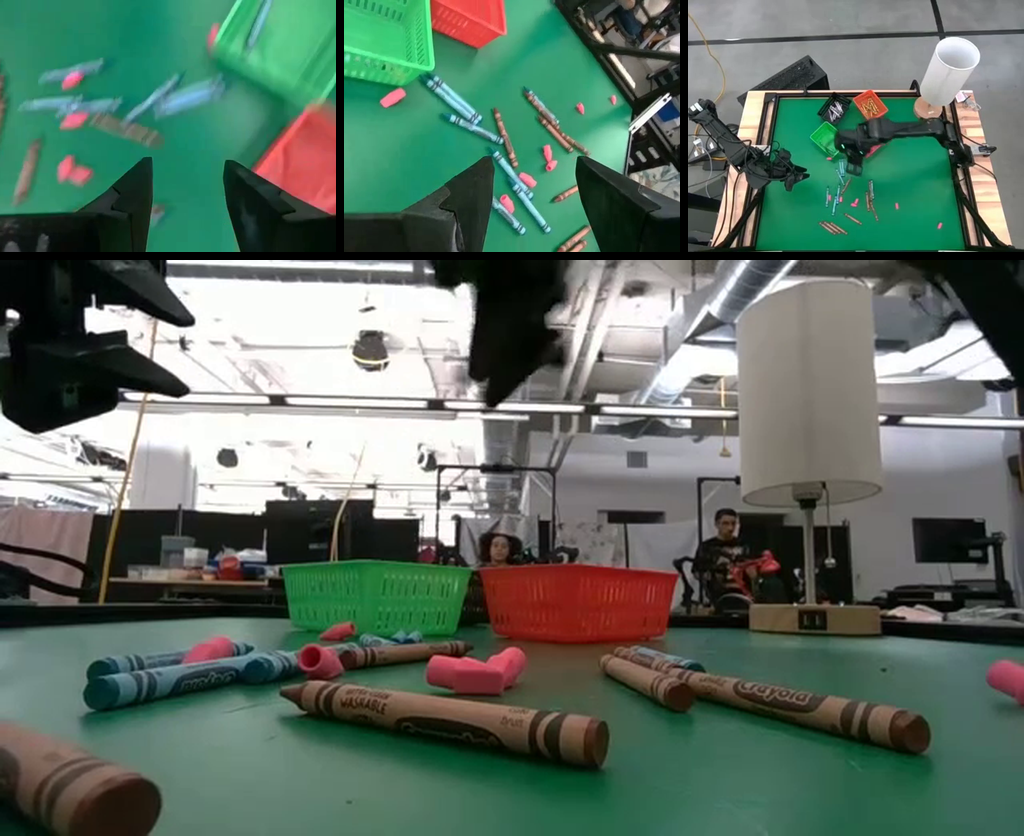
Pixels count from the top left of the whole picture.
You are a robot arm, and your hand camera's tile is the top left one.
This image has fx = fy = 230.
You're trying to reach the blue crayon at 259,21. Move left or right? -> right
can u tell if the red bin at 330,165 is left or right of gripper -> right
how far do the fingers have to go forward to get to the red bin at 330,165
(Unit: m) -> 0.131 meters
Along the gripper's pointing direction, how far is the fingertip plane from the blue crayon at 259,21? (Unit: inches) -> 7.1 inches
